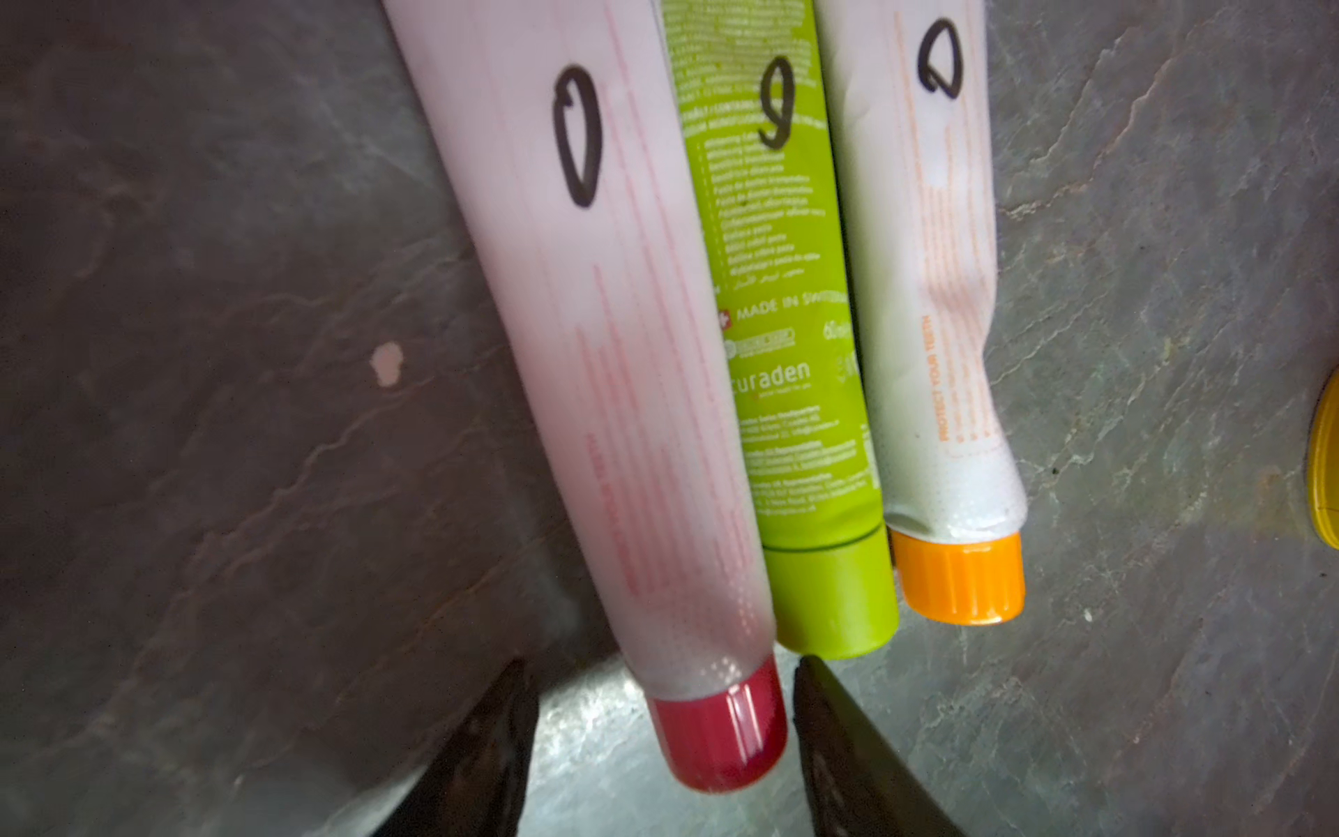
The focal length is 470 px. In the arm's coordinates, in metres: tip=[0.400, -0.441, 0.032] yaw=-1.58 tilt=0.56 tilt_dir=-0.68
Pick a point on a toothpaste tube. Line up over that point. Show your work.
Toothpaste tube: at (616, 327)
Going straight down, the gripper lands at: (666, 680)
Offset right in the picture ≈ -0.013 m
Offset up in the picture ≈ 0.065 m
Picture right, in the arm's axes = (cos(yaw), sin(yaw)) = (cos(-1.58), sin(-1.58)) = (-0.009, -1.000)
Picture up, in the arm's axes = (-sin(yaw), cos(yaw)) = (1.000, -0.009)
Move = offset right × picture right + offset up × picture up = -0.013 × (-0.009, -1.000) + 0.065 × (1.000, -0.009) = (0.065, 0.012) m
Goal = tip + move = (0.400, -0.441) + (0.065, 0.012) = (0.465, -0.429) m
Distance to move = √(0.065² + 0.012²) = 0.066 m
Already lined up (within 0.02 m)? 0.066 ≥ 0.02, so no
